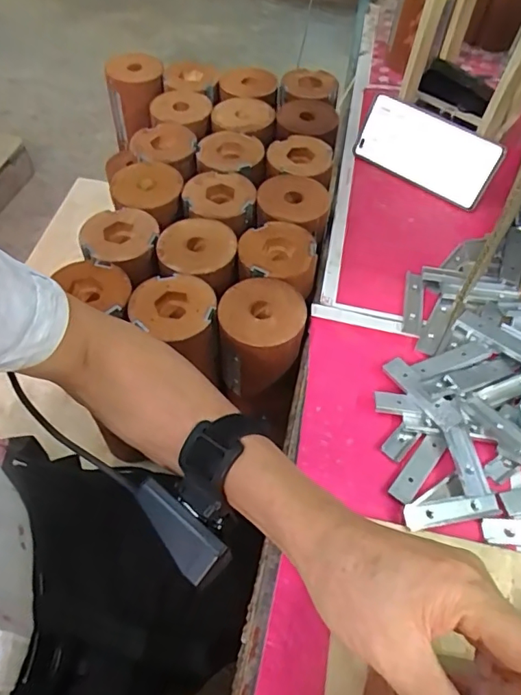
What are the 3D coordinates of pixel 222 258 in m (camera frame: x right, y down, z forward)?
(-0.037, -0.087, 0.497)

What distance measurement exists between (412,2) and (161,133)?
0.39 m

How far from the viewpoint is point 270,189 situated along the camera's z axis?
1.836ft

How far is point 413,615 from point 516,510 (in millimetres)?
210

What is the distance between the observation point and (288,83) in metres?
0.69

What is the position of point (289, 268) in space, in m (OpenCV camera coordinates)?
(0.028, -0.076, 0.490)

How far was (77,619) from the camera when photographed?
0.37 m

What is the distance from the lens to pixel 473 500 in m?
0.39

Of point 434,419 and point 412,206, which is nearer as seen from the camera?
point 434,419

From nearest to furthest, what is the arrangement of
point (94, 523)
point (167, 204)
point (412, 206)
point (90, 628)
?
point (90, 628) → point (94, 523) → point (167, 204) → point (412, 206)

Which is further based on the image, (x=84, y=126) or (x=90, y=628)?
(x=84, y=126)

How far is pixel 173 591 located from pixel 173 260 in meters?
0.30

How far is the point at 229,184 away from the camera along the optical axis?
0.56 meters

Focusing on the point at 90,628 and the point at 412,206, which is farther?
the point at 412,206

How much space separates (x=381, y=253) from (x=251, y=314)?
0.607 ft

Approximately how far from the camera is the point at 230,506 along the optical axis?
320mm

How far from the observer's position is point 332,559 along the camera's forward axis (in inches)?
9.76

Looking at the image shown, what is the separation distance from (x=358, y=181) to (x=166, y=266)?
0.27 m

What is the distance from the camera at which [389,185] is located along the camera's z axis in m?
0.62

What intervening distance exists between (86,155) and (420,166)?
146.0cm

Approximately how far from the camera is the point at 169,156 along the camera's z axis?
0.59m

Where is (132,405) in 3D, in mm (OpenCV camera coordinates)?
(-85, 38, 339)

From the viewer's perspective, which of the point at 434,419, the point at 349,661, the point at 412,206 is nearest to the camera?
the point at 349,661
